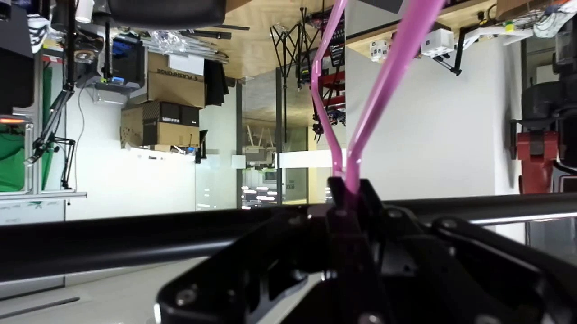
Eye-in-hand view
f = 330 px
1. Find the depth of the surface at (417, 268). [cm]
9.2 cm.
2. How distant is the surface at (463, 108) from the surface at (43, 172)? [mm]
3185 mm.
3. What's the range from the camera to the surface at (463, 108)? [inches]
80.7 in.
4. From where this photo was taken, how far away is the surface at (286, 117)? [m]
4.428 m.
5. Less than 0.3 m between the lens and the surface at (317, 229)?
Yes.
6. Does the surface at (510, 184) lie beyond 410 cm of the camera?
No.
